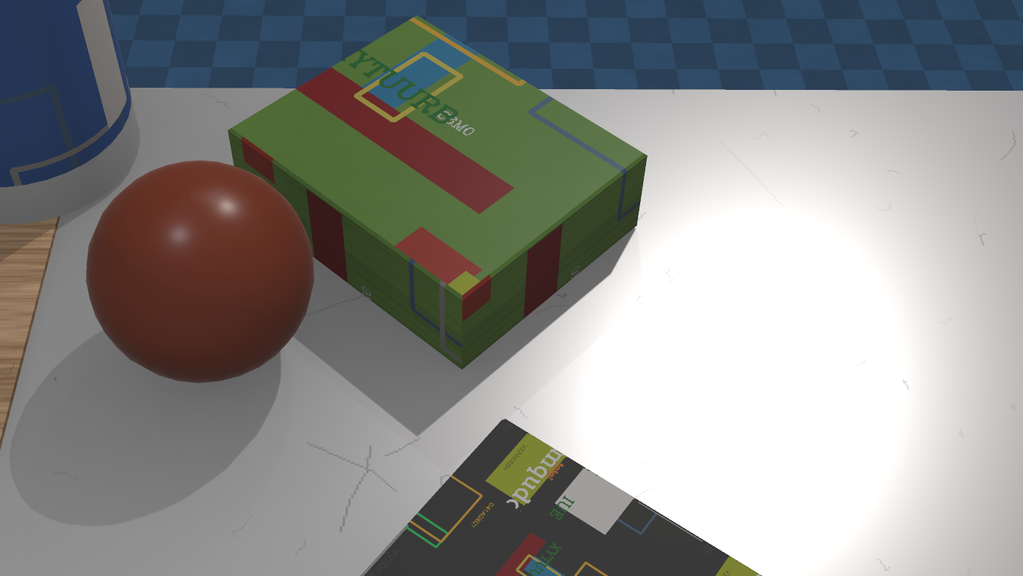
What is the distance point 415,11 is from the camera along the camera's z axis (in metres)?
1.70

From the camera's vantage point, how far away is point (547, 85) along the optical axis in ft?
5.26

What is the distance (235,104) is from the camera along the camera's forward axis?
418 mm

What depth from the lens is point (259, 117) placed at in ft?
1.21

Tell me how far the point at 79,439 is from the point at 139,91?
0.450 feet

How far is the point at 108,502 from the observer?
1.044ft

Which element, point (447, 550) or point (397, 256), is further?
point (397, 256)

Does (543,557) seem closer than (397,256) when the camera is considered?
Yes

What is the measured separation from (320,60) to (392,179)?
1.31m

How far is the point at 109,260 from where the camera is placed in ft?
1.01

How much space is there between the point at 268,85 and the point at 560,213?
1.30 m

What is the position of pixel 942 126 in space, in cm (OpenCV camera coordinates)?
(14.1, -5.3, 42.2)

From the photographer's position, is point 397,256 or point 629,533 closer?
point 629,533

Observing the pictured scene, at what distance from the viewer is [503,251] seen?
337 millimetres

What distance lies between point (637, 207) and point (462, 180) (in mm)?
56

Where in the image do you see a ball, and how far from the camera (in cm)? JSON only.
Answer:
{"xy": [199, 271], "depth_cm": 30.4}

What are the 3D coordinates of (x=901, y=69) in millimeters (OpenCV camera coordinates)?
(497, -278, 1647)

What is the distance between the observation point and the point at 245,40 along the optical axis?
1643 mm
